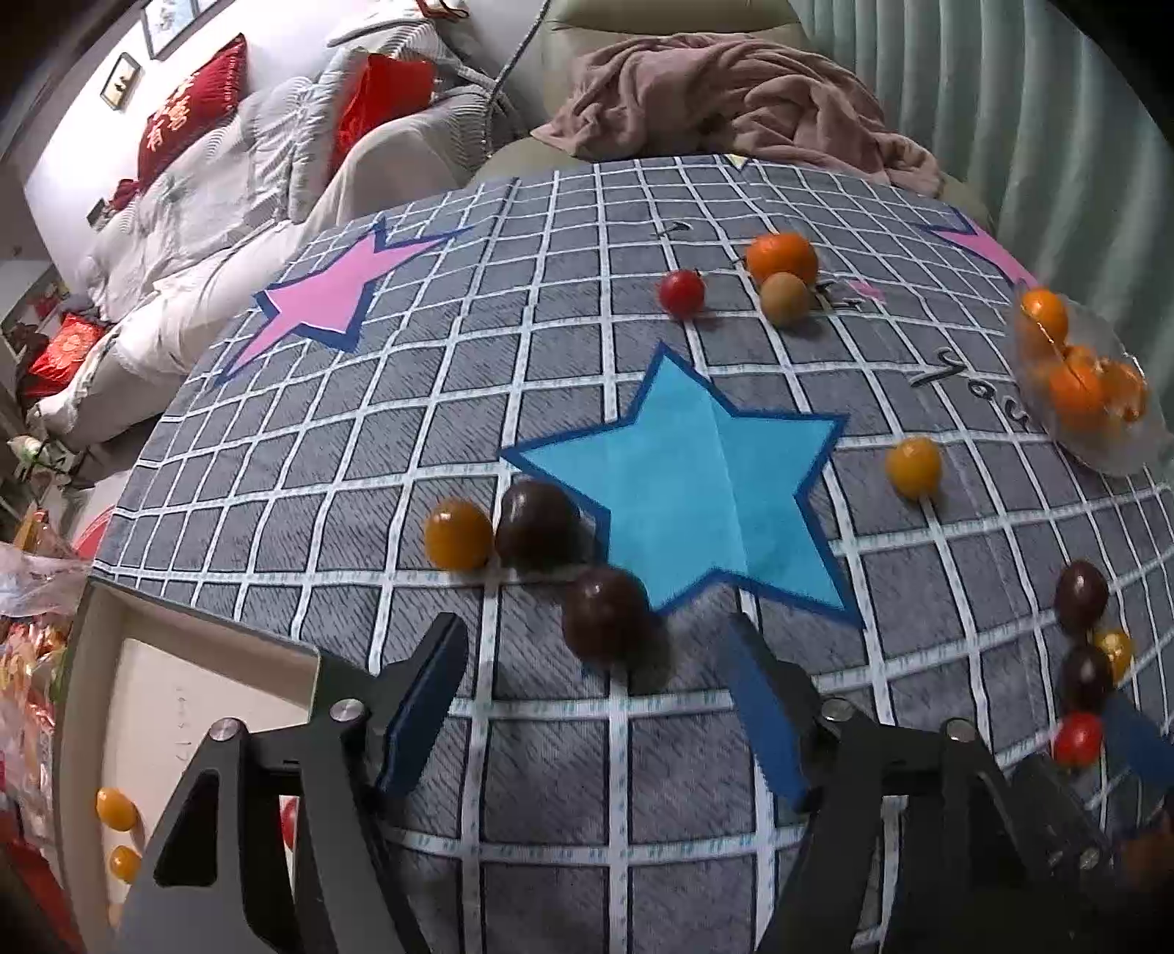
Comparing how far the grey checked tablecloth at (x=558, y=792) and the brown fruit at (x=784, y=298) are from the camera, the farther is the brown fruit.
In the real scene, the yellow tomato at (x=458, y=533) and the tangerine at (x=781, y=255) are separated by 8 inches, point to point.
